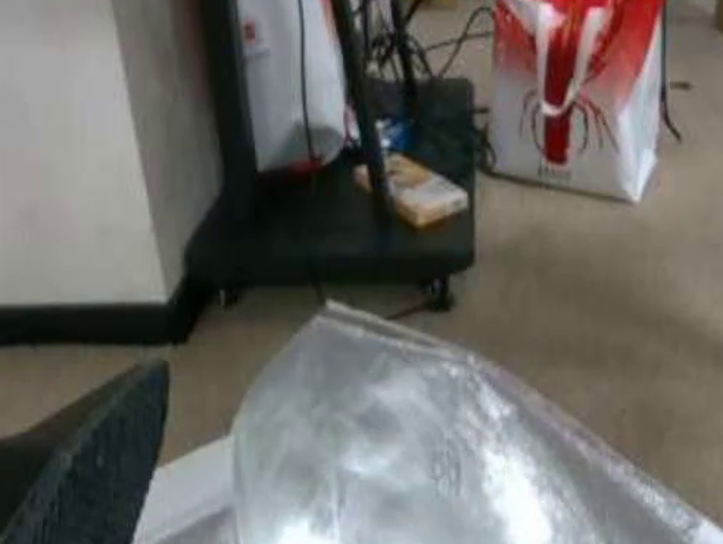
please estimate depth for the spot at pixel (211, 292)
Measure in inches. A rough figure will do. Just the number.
44
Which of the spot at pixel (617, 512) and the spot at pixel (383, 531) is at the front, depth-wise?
spot at pixel (617, 512)
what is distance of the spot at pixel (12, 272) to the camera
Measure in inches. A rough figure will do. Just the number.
40
